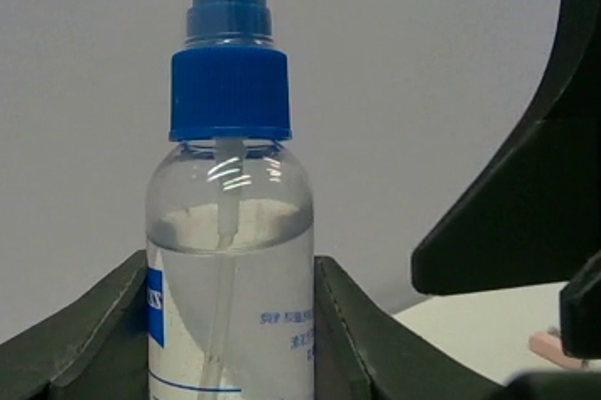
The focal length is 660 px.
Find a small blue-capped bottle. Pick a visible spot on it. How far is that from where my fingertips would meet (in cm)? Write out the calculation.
Where the fingertips would meet: pixel (235, 268), depth: about 14.9 cm
Small blue-capped bottle: pixel (230, 194), depth: about 11.0 cm
Forward = object depth - fingertip depth = 11.0 - 14.9 = -3.9 cm
Right of the fingertips: about 0.1 cm
Down from the fingertips: about -1.7 cm
Distance = sqrt(forward^2 + right^2 + down^2) = sqrt((-3.9)^2 + 0.1^2 + (-1.7)^2) = 4.3 cm
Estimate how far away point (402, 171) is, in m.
0.835
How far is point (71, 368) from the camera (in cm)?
8.3
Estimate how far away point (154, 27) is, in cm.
57.9
